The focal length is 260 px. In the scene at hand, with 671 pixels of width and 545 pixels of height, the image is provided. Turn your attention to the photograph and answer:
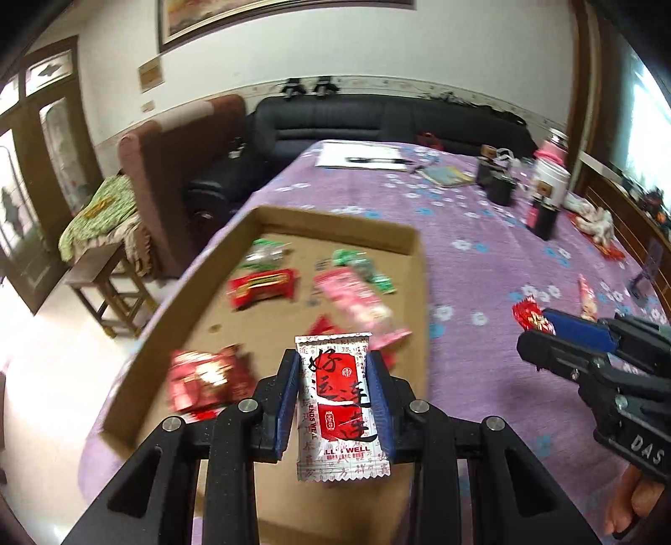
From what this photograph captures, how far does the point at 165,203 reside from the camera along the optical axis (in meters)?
1.02

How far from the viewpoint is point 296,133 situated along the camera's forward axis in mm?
1296

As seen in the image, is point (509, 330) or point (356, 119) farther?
point (356, 119)

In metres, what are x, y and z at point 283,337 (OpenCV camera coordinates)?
(-0.041, 0.041, 0.211)

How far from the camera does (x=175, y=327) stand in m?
0.20

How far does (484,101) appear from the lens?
1101 mm

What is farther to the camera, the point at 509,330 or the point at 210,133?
the point at 210,133

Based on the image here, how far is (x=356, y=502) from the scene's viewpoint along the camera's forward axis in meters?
0.12

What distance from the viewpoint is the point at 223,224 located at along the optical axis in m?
1.21

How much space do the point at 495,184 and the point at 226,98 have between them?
1.66 meters

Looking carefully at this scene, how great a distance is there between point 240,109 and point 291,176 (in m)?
1.45

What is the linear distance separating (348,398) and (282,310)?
0.463 ft

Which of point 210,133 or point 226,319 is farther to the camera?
point 210,133

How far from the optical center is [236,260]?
0.28 metres

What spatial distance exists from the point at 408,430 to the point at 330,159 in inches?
21.66

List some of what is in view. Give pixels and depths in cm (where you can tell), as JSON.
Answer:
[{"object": "silver-and-red snack packet", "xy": [340, 407], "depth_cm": 10.2}, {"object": "pink packet", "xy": [357, 302], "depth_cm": 21.5}, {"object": "cardboard tray", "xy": [415, 268]}, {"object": "red bar", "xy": [262, 287], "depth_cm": 23.1}]

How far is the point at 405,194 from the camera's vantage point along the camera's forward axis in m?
0.41

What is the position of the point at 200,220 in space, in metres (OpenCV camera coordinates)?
(-0.700, -0.367, 1.215)
